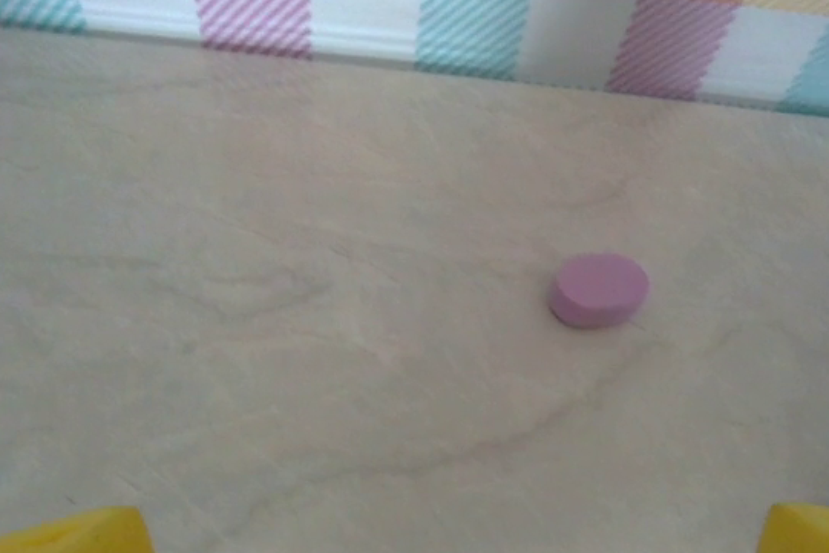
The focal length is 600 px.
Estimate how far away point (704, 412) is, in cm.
34.0
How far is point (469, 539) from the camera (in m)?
0.28
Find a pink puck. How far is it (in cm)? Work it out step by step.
Location: (599, 290)
Edges: (550, 290), (647, 290)
Size in pixels = 647 − 550 = 97 px
True size ≈ 5.8 cm
Distance from the camera = focal length × true size ÷ size in pixels = 600 × 5.8 ÷ 97 = 35.9 cm
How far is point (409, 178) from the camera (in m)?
0.42
